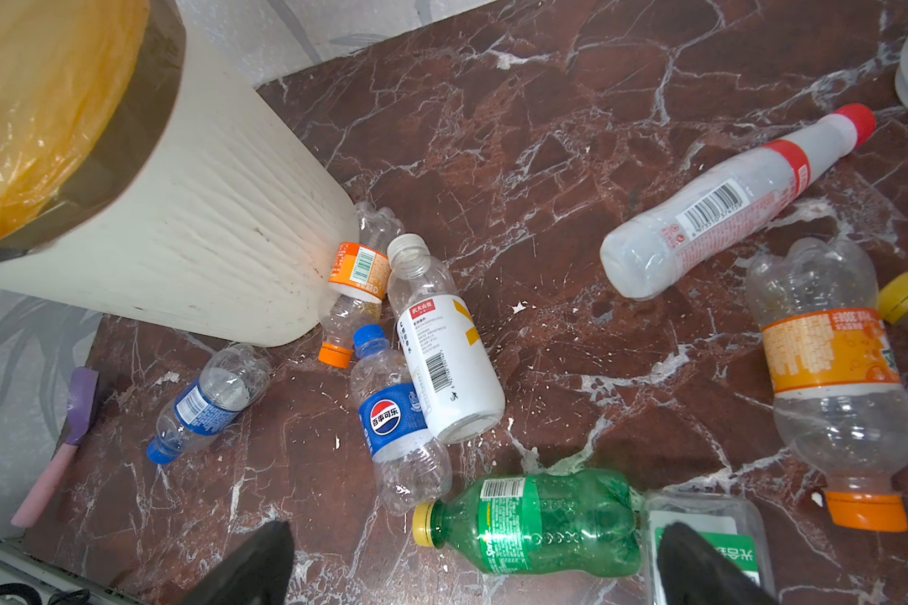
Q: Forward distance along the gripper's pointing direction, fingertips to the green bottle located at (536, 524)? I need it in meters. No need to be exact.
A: 0.10 meters.
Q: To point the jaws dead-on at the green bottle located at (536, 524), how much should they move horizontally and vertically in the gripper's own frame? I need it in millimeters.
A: 42 millimeters to the right, 130 millimeters down.
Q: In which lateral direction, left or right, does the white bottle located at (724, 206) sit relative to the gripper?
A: Right.
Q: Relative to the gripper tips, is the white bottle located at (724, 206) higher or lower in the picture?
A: Higher.
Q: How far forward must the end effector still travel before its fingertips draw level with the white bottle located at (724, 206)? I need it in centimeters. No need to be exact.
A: 20 centimeters.
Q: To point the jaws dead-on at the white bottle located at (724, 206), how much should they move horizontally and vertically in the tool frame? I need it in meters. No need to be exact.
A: 0.17 meters to the right, 0.04 meters up.
